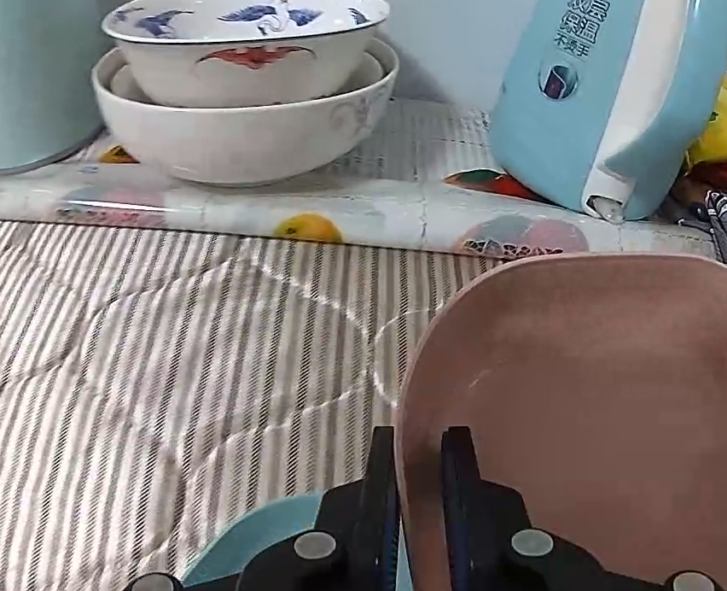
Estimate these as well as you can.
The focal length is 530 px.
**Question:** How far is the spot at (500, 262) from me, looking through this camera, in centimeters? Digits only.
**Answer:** 31.0

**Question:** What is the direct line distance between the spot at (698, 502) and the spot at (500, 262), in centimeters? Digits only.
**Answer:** 19.9

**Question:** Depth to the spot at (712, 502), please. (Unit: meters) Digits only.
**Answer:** 0.132

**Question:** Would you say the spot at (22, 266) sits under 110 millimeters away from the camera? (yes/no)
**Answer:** no

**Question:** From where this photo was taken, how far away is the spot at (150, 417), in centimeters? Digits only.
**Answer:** 22.3

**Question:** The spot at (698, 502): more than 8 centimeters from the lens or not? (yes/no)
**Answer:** yes

